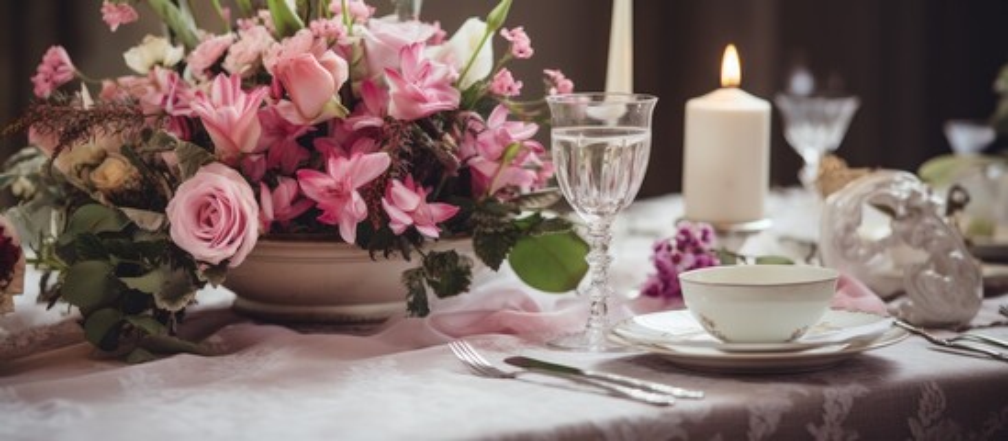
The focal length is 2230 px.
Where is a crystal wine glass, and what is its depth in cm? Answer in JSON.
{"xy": [599, 182], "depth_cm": 173.8}
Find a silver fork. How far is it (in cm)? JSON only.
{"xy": [502, 373], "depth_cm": 161.8}
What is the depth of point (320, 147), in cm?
178.1
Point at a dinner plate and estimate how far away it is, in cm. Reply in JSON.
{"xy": [764, 361], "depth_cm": 160.0}
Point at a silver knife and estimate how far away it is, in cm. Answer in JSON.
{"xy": [604, 377], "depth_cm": 156.7}
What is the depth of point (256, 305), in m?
1.897
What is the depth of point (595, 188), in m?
1.741
